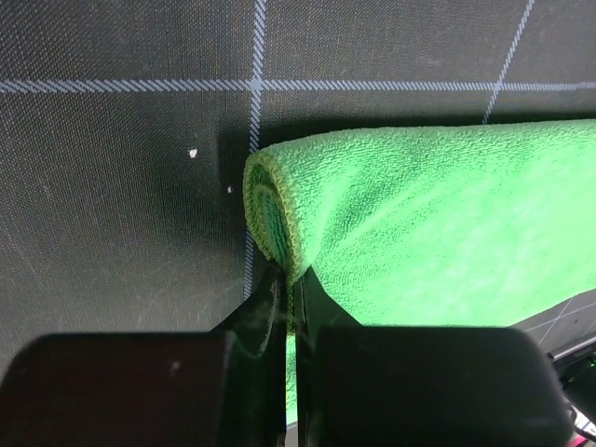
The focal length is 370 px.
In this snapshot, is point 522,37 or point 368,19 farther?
point 522,37

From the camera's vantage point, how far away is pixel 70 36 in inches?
3.30

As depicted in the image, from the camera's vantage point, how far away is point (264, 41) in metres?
0.102

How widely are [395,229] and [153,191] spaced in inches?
3.59

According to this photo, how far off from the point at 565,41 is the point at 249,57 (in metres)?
0.138

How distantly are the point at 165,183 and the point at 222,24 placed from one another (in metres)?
0.048

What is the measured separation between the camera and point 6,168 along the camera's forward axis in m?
0.093

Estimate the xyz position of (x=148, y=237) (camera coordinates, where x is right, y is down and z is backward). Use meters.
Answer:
(-0.050, 0.004, -0.120)

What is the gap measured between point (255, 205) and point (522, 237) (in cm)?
15.5

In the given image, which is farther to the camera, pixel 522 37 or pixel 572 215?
pixel 572 215

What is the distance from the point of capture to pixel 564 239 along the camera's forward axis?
0.219m

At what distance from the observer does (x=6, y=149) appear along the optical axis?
0.091m

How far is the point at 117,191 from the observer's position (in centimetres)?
10.8

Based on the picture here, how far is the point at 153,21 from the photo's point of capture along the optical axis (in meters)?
0.089

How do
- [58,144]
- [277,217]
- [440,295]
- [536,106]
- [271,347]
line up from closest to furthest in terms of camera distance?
[271,347] → [58,144] → [277,217] → [536,106] → [440,295]

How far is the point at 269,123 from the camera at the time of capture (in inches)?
4.58

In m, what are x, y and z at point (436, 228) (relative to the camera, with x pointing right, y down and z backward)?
(0.059, 0.001, -0.158)

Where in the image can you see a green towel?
(419,214)
